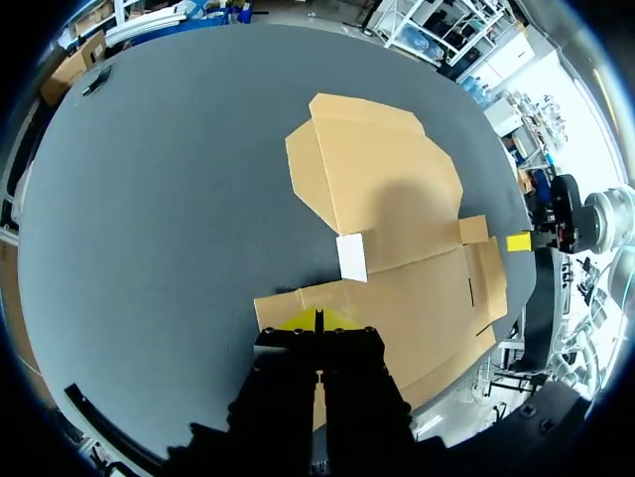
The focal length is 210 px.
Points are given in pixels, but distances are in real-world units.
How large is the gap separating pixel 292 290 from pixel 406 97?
1.151ft

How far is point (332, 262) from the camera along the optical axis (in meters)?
0.180

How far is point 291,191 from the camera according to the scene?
183 millimetres

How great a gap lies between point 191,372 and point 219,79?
315 mm

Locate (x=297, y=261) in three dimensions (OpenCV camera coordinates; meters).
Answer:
(-0.018, 0.024, 0.171)

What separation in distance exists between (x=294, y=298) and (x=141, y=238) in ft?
0.472

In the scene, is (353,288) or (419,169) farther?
(419,169)

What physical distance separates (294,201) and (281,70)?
0.654ft

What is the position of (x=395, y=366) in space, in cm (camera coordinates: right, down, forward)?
(7.7, 13.6, 17.2)

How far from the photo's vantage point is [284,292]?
0.162 m

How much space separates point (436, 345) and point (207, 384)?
0.787 ft

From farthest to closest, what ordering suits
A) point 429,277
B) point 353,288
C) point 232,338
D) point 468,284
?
point 468,284 > point 429,277 > point 353,288 > point 232,338

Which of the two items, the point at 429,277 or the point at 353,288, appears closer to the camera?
the point at 353,288

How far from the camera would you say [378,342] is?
0.074m

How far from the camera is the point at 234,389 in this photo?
12.9 centimetres

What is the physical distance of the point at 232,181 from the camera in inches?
6.65

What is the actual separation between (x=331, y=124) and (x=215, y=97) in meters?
0.140

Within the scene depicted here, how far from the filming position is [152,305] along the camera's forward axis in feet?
0.408

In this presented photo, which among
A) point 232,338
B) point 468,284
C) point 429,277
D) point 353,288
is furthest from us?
point 468,284

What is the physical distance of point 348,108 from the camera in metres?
0.229

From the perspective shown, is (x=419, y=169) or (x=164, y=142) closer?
(x=164, y=142)

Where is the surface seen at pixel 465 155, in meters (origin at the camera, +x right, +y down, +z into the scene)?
(0.274, -0.145, 0.303)

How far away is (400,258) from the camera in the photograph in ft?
0.657
